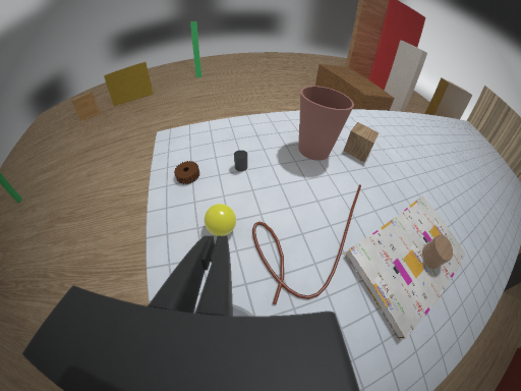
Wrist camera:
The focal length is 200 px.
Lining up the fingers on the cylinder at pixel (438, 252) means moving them 26 cm right and 7 cm down.
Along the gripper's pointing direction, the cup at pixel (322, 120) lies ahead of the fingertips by 19 cm.
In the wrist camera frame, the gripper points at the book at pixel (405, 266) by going down.
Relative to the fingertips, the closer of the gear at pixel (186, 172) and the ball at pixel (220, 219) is the ball.
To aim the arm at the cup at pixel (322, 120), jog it 12 cm right and 7 cm up.
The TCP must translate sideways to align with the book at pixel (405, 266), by 22 cm right.
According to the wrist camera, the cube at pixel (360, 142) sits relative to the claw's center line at 4 cm up.
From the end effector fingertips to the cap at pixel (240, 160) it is 20 cm.
